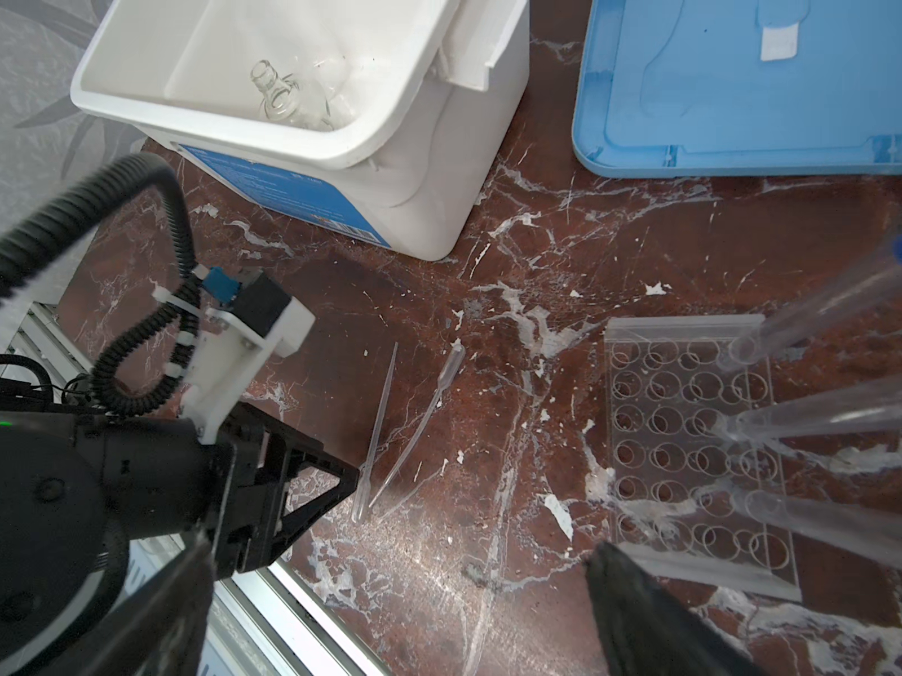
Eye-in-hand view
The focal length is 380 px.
Q1. Going by the photo, to move the plastic pipette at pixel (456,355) to where the small flask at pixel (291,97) is, would you go right or left?
A1. left

Q2. Does the plastic pipette need to move down or up in the image so that it reaches the small flask?
A2. up

Q3. Does a 200 millimeters forward stroke of the gripper carry the fingertips past the small flask?
A3. No

Q4. With a forward move of 92 millimeters, do the fingertips end up short of where they'd be level with the plastic pipette?
A4. Yes

